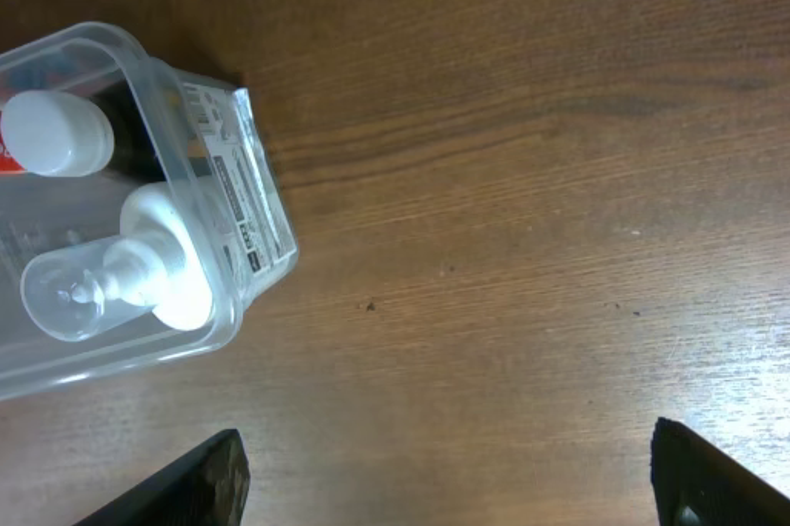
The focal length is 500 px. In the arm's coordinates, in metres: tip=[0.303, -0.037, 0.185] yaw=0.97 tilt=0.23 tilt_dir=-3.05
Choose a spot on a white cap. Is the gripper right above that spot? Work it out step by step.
White cap: at (56, 129)
Where the gripper would land: (481, 249)
Offset right in the picture ≈ -0.146 m
Offset up in the picture ≈ 0.063 m
Picture right, in the arm's axes = (cos(yaw), sin(yaw)) = (cos(0.97), sin(0.97)) = (0.565, 0.825)
Picture up, in the arm's axes = (-sin(yaw), cos(yaw)) = (-0.825, 0.565)
Move = offset right * picture right + offset up * picture up = -0.146 * (0.565, 0.825) + 0.063 * (-0.825, 0.565) = (-0.134, -0.085) m
Target = tip + move = (0.303, -0.037) + (-0.134, -0.085) = (0.169, -0.122) m
Length of the move = sqrt((-0.134)^2 + (-0.085)^2) = 0.159 m
Lined up (within 0.02 m)? 0.159 >= 0.02, so no
